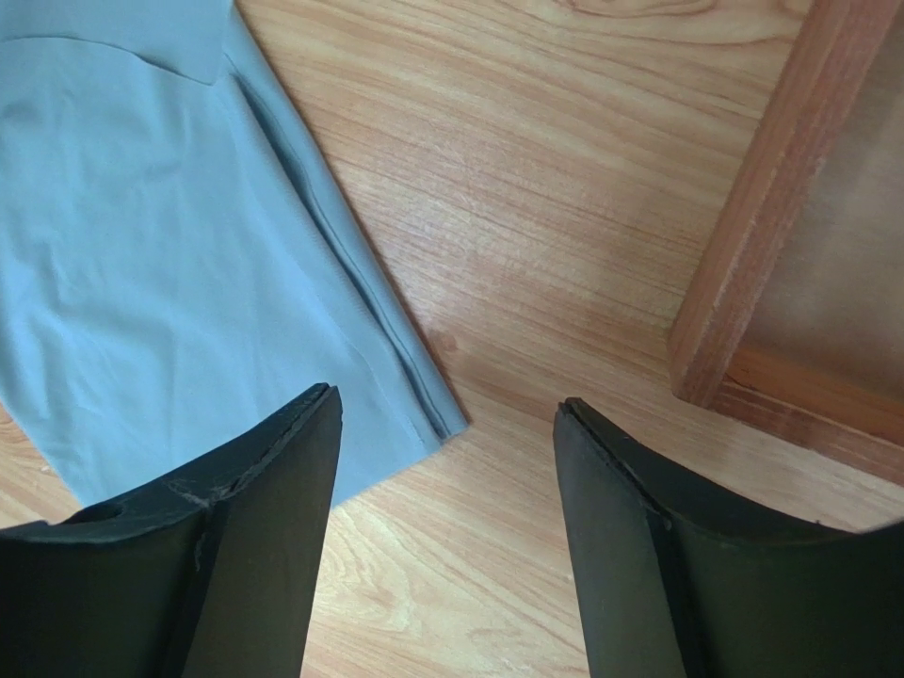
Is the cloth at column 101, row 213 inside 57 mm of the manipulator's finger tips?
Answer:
No.
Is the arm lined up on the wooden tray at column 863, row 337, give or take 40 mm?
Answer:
No.
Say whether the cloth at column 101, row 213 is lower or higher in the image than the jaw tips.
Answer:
Higher.
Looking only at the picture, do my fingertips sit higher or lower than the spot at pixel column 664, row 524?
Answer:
Higher.
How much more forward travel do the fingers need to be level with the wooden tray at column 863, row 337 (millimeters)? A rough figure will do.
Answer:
7 mm.
